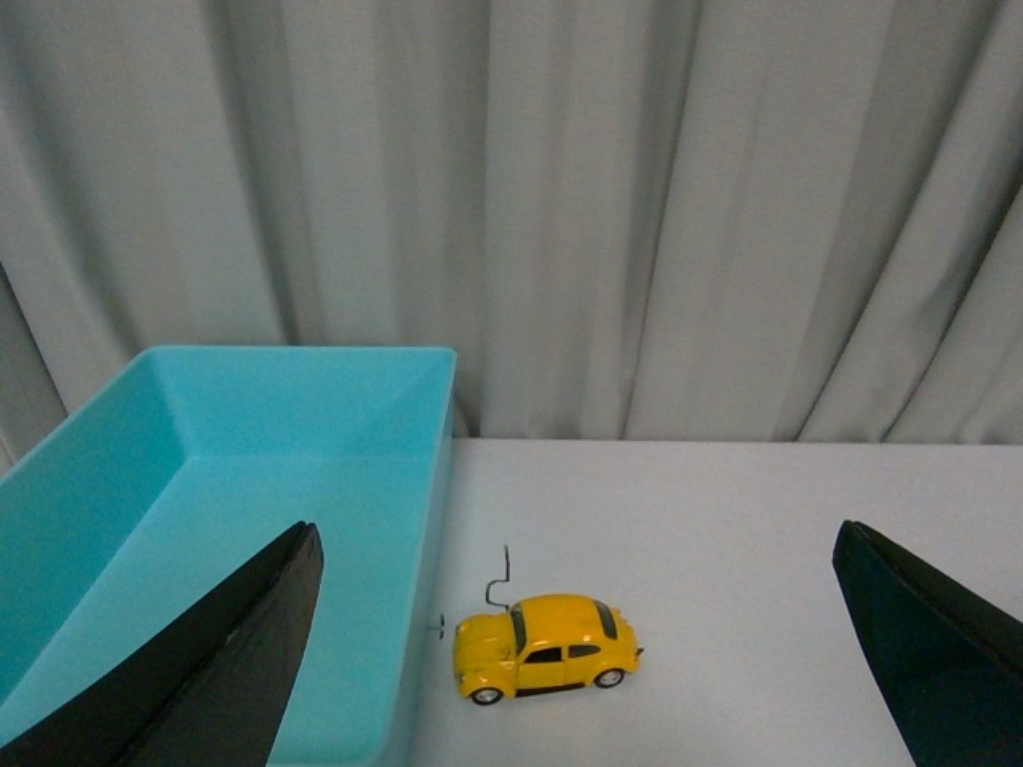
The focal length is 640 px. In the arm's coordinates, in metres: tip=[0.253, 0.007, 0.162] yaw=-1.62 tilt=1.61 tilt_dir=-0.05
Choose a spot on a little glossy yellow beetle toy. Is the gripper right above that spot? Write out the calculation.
Little glossy yellow beetle toy: pixel (552, 643)
Where the gripper would land: below the image
Error right in the image ~ 0.017 m
Error up in the image ~ 0.160 m
Image right, in the arm's axes = (cos(yaw), sin(yaw)) = (cos(-1.62), sin(-1.62)) = (-0.049, -0.999)
Image up, in the arm's axes = (-sin(yaw), cos(yaw)) = (0.999, -0.049)
Move = error right * image right + error up * image up = 0.017 * (-0.049, -0.999) + 0.160 * (0.999, -0.049) = (0.159, -0.025) m
Goal = tip + move = (0.253, 0.007) + (0.159, -0.025) = (0.412, -0.018) m
Length of the move = sqrt(0.159**2 + (-0.025)**2) = 0.161 m
Lined up (within 0.02 m)? 0.161 >= 0.02, so no
